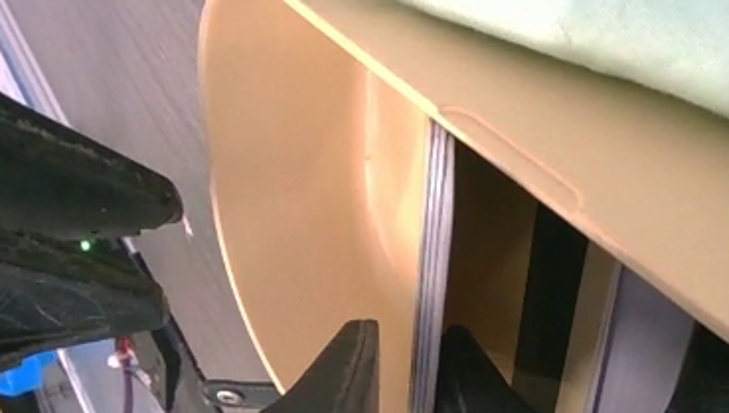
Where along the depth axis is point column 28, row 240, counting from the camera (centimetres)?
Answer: Roughly 16.6 cm.
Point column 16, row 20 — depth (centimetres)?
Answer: Roughly 61.8 cm.
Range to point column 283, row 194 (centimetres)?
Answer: Roughly 19.5 cm.
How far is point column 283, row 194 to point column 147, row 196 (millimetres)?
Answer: Roughly 31 mm.
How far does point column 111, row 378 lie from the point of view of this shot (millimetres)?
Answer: Roughly 733 mm.
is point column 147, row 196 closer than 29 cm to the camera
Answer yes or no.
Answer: Yes.
